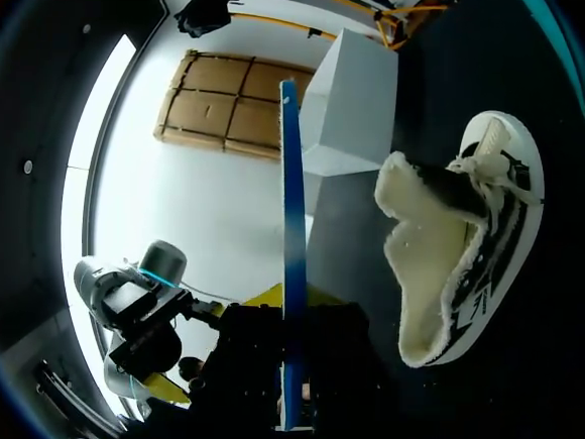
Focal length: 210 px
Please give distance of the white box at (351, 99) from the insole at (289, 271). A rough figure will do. 358 millimetres
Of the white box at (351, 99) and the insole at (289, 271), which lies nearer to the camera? the insole
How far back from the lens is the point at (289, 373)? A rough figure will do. 79 millimetres
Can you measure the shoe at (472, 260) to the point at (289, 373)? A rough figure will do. 116 millimetres
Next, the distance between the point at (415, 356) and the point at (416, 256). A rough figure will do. 102 millimetres
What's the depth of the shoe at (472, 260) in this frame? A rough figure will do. 90 millimetres
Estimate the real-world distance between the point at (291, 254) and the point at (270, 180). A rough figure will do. 1508 millimetres
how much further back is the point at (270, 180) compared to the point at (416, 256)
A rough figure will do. 1386 millimetres
